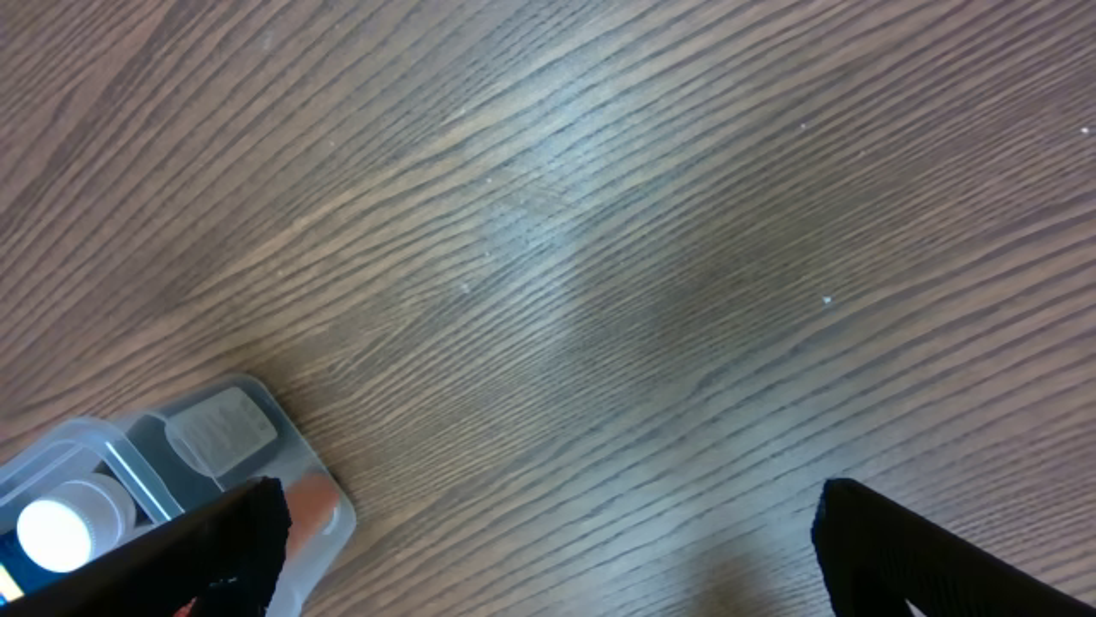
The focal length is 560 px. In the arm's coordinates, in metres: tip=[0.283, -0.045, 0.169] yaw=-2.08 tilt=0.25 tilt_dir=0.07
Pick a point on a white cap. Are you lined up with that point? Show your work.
White cap: at (74, 523)
Spot straight below the gripper: (596, 296)
Error right in the picture: about -0.184 m
Error up in the picture: about -0.067 m
Picture right, in the arm's axes = (cos(yaw), sin(yaw)) = (cos(-2.08), sin(-2.08)) = (-0.487, -0.873)
Picture up, in the arm's axes = (-sin(yaw), cos(yaw)) = (0.873, -0.487)
Move = error right * picture right + error up * picture up = -0.184 * (-0.487, -0.873) + (-0.067) * (0.873, -0.487) = (0.031, 0.193) m
New position = tip + move = (0.283, -0.045) + (0.031, 0.193) = (0.314, 0.148) m
Length of the move = sqrt(0.031^2 + 0.193^2) = 0.195 m
Lined up (within 0.02 m)? 0.195 >= 0.02, so no
